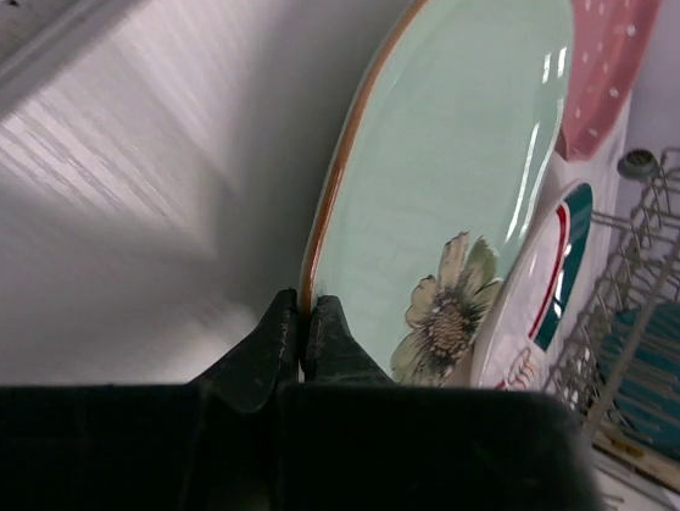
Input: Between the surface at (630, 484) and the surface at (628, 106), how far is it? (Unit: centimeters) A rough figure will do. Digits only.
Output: 51
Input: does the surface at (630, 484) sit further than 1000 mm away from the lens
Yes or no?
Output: no
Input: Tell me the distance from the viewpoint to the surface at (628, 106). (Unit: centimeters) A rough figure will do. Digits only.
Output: 49
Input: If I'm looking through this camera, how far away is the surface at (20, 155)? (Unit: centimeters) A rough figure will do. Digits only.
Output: 9
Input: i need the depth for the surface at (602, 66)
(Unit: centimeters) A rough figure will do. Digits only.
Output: 34
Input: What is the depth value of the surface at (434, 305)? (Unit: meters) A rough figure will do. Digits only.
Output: 0.24
